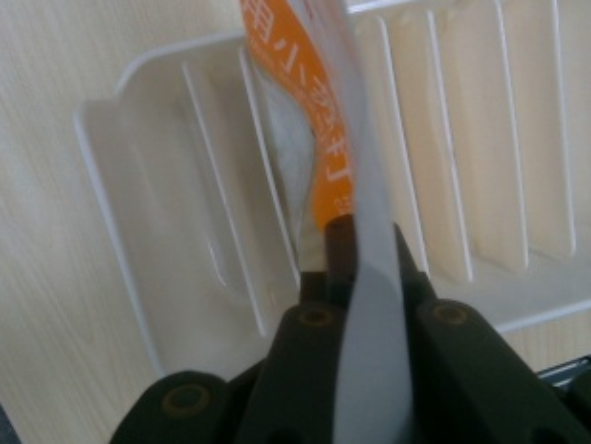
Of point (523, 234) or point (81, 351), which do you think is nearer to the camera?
point (523, 234)

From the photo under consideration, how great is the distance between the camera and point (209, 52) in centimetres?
18.1

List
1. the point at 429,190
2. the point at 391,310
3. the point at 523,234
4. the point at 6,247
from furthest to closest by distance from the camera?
1. the point at 6,247
2. the point at 429,190
3. the point at 523,234
4. the point at 391,310

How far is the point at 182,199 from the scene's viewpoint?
241 millimetres

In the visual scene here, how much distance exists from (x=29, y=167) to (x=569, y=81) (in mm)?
282

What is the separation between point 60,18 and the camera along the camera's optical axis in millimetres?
216

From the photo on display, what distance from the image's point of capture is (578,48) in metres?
0.186

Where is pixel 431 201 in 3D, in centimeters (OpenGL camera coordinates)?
(7.2, 1.1, -21.6)

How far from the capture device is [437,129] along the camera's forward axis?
0.682 ft

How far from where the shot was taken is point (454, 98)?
0.209 metres

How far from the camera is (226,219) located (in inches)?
9.63

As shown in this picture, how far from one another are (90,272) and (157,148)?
0.273ft

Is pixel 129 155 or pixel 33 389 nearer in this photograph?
pixel 129 155

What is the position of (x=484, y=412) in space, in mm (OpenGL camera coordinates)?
(23, -24, -50)

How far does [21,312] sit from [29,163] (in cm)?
8.8

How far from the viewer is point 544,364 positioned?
0.289 metres

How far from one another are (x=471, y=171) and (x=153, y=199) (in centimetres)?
17.4

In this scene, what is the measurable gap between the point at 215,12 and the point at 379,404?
0.710 ft

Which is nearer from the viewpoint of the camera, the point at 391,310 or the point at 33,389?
the point at 391,310

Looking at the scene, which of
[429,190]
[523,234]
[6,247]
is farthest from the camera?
[6,247]

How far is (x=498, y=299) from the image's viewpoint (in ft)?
0.605

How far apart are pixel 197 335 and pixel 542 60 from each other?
237 mm

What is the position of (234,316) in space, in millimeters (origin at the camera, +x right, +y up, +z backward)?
(-37, -58, -259)
